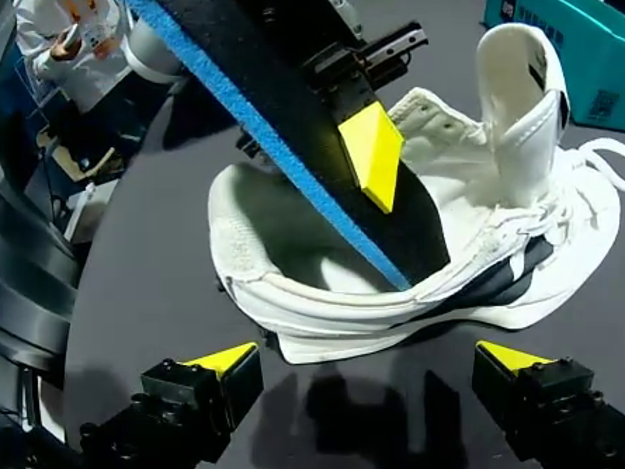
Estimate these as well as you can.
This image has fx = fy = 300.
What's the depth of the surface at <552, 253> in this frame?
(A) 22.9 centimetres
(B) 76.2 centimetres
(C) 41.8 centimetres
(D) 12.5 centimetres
D

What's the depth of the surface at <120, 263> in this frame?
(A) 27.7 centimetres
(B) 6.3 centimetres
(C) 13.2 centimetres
A

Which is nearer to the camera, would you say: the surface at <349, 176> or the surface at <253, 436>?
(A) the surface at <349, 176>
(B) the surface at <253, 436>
A

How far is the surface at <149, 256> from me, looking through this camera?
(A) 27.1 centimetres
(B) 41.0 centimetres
A

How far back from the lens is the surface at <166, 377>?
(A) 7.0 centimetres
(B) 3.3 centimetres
A

